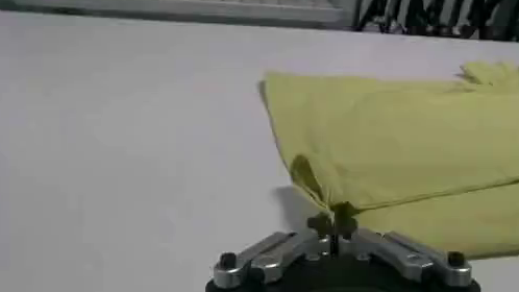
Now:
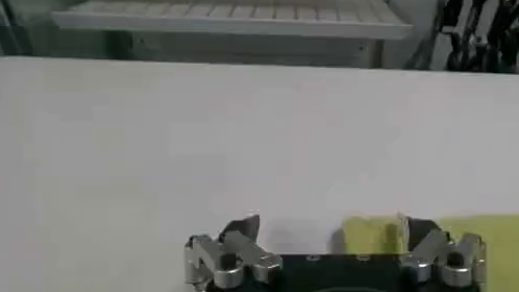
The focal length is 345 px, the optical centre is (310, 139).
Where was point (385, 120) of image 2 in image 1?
[300, 55]
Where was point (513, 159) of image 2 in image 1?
[383, 75]
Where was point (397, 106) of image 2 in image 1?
[311, 49]
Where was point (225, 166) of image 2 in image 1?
[184, 73]
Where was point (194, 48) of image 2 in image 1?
hidden
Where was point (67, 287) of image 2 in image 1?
[87, 118]
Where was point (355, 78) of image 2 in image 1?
[283, 33]
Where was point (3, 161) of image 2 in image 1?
[18, 67]
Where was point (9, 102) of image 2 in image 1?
[7, 38]
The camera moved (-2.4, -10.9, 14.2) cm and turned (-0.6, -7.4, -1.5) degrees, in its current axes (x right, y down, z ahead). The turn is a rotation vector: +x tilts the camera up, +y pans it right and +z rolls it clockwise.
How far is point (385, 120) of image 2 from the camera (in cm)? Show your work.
Match in image 1: (300, 55)
Lens distortion: small
Corrected for the turn = (300, 55) rotated by (0.6, 7.4, 1.5) degrees = (347, 51)
Shift in y = 51 - 120 = -69 px
Pixels from centre = 51 - 139 = -88 px
Depth = (focal length * move down - pixels from centre * move ahead) / shift = (345 * (-10.9) - (-88) * 14.2) / (-69) = (-3760.5 - (-1249.6)) / (-69) = -2510.9 / (-69) = 36.4 cm
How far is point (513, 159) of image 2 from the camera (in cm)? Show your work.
Match in image 1: (383, 75)
Lens distortion: small
Corrected for the turn = (383, 75) rotated by (0.6, 7.4, 1.5) degrees = (433, 71)
Shift in y = 71 - 159 = -88 px
Pixels from centre = 71 - 139 = -68 px
Depth = (focal length * move down - pixels from centre * move ahead) / shift = (345 * (-10.9) - (-68) * 14.2) / (-88) = (-3760.5 - (-965.6)) / (-88) = -2794.9 / (-88) = 31.8 cm
